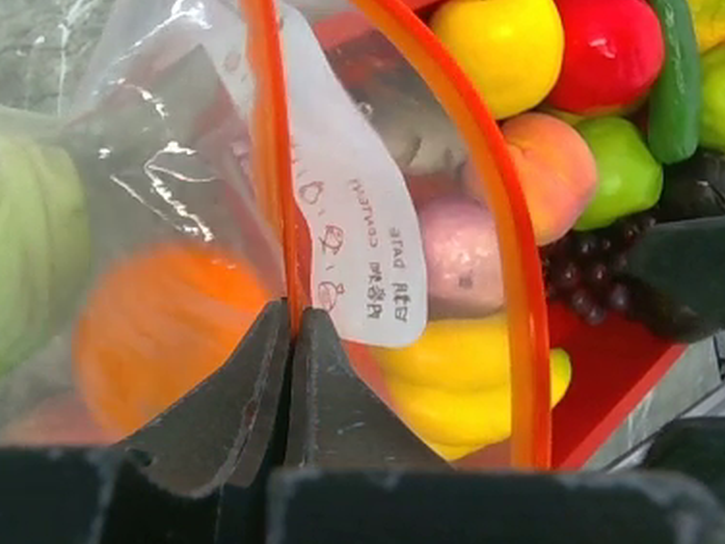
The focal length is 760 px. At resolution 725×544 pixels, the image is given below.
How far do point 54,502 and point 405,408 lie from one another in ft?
1.226

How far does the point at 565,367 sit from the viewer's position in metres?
0.473

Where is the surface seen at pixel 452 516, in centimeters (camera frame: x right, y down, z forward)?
(0.4, 1.0, 3.2)

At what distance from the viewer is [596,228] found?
0.528 meters

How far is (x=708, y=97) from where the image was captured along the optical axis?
0.485 meters

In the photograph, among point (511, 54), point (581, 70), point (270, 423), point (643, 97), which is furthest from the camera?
point (643, 97)

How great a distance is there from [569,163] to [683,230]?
26.7cm

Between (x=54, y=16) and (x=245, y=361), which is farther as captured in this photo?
(x=54, y=16)

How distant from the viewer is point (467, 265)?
16.63 inches

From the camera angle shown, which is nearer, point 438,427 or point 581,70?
point 438,427

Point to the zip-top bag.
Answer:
(151, 83)

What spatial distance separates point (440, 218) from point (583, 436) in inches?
6.26

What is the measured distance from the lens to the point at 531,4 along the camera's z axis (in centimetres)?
40.3

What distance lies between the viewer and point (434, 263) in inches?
16.52

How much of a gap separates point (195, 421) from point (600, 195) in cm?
44.6

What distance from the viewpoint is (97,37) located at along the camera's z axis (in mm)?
360

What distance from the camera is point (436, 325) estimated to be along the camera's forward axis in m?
0.400

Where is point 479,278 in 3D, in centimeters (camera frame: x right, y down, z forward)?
(6.4, 0.3, 42.5)
